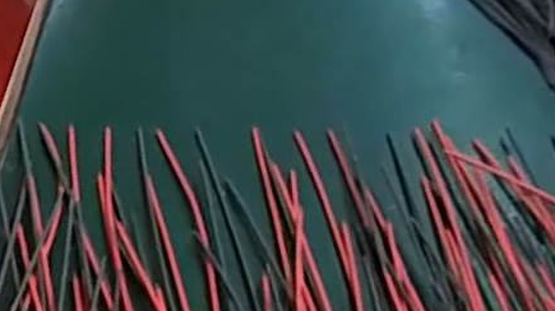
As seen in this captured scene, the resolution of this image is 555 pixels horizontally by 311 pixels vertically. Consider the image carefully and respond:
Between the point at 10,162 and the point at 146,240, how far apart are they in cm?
6.3

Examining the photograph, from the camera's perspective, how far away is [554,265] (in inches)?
10.47

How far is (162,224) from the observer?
0.275m

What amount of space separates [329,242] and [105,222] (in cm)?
7.2

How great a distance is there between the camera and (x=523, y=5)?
0.380 meters

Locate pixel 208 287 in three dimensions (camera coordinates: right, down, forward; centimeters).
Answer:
(-2.1, 4.0, 25.8)

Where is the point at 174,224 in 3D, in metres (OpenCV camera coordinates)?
(-0.034, 0.023, 0.278)

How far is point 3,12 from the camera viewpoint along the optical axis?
106.0 cm

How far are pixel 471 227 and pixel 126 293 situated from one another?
113mm

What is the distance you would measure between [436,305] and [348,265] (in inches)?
1.17

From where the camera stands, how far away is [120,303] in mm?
248

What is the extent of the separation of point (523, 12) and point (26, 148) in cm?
21.7

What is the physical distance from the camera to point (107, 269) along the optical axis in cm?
25.7

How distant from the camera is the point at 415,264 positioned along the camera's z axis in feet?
0.877

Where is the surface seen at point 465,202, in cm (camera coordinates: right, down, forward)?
(6.2, 1.6, 29.1)

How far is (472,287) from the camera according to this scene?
0.260m

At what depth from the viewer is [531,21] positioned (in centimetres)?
37.3
